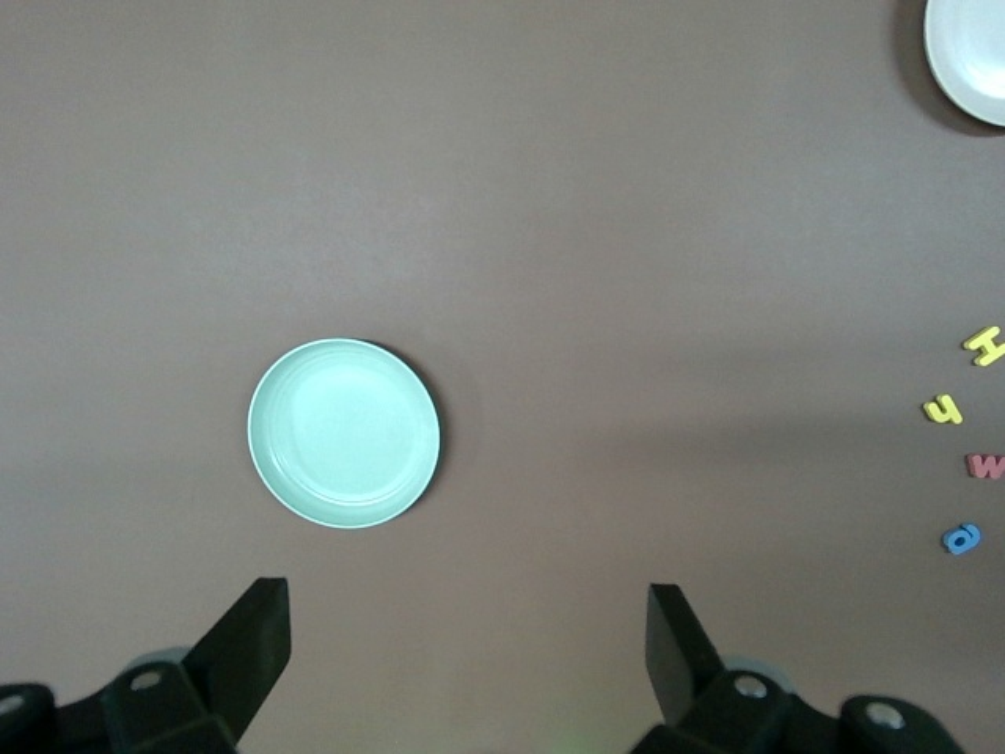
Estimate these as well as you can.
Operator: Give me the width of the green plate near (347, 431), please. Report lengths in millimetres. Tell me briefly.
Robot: Approximately 200mm.
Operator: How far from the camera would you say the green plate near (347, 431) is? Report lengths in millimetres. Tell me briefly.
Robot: I'd estimate 642mm.
